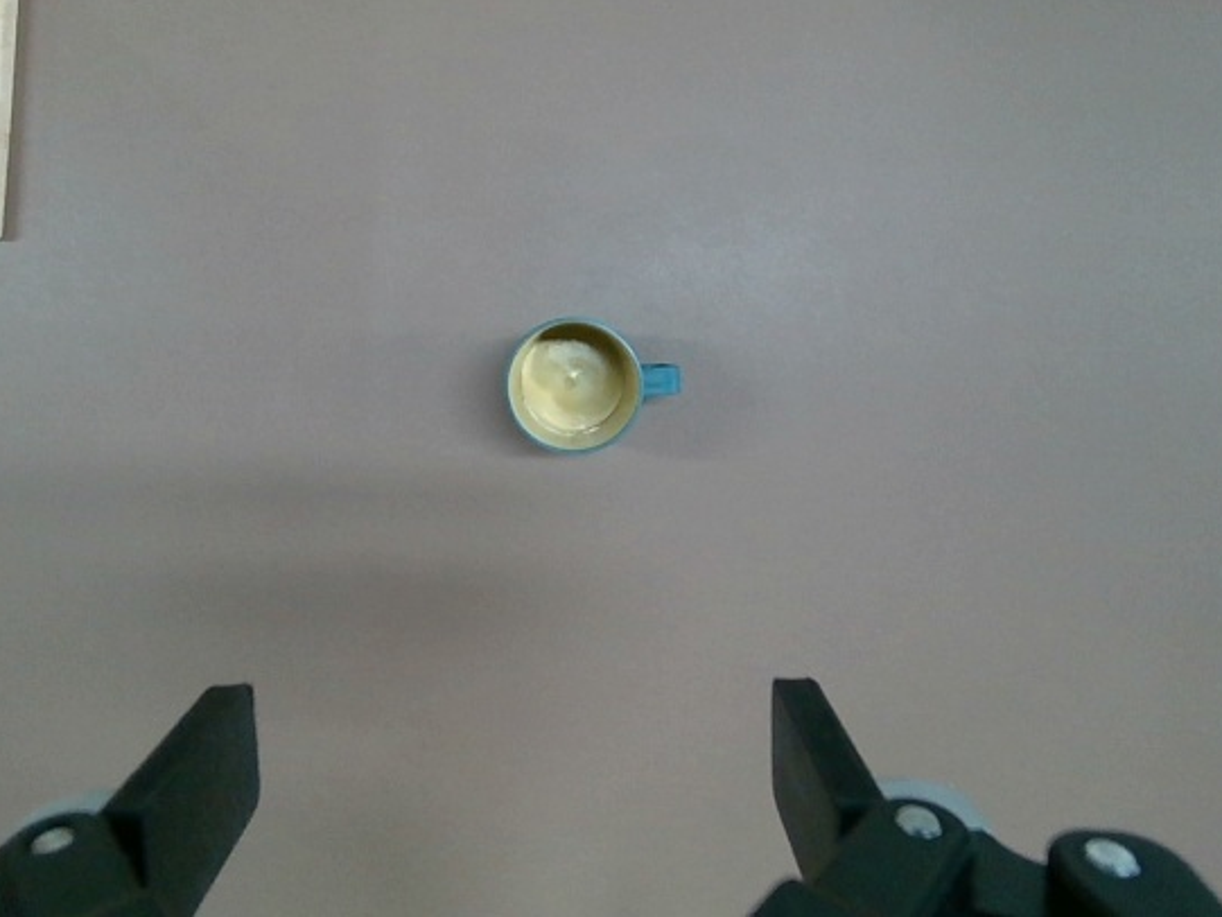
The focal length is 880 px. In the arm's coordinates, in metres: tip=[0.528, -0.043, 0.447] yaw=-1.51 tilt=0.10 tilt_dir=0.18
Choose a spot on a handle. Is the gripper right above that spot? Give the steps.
Handle: pixel (660, 376)
Spot straight below the gripper: (558, 454)
Gap right in the picture ≈ 0.069 m
Gap up in the picture ≈ 0.052 m
Picture right, in the arm's axes = (cos(yaw), sin(yaw)) = (cos(-1.51), sin(-1.51)) = (0.061, -0.998)
Picture up, in the arm's axes = (-sin(yaw), cos(yaw)) = (0.998, 0.061)
Move = gap right * picture right + gap up * picture up = 0.069 * (0.061, -0.998) + 0.052 * (0.998, 0.061) = (0.056, -0.066) m
Target = tip + move = (0.528, -0.043) + (0.056, -0.066) = (0.584, -0.109) m
Distance to move = sqrt(0.056^2 + (-0.066)^2) = 0.087 m
Lined up (within 0.02 m)? 0.087 >= 0.02, so no
